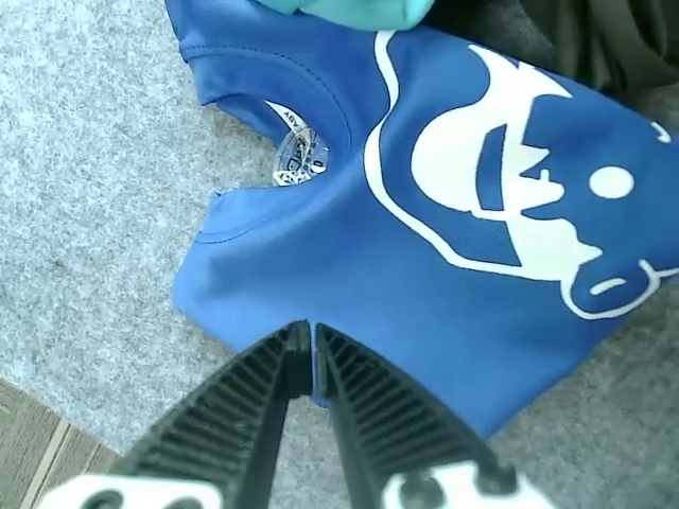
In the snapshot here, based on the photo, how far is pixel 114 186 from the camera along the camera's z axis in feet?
0.826

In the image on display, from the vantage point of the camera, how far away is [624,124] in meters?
0.148

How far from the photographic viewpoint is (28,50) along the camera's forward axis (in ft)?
0.833

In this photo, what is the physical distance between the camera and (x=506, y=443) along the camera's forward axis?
0.732 ft

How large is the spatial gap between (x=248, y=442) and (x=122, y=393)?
0.677 feet

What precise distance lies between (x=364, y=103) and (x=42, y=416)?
3.844 ft

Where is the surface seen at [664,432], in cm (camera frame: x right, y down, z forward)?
(14.6, 7.8, 21.3)

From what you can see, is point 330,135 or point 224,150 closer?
point 330,135

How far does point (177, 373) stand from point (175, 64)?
0.521ft

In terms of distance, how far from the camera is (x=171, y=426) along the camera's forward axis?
0.090 metres

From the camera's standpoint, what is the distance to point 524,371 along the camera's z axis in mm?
181

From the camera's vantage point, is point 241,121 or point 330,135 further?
point 241,121

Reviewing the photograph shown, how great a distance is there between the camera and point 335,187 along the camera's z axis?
0.167 meters

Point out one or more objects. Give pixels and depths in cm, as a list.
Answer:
- blue shirt (446,243): 17.7 cm

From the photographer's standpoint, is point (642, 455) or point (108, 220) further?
point (108, 220)

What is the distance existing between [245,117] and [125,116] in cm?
7.1

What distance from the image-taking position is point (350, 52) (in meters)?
0.167

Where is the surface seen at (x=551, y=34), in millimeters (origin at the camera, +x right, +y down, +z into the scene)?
(87, -91, 196)
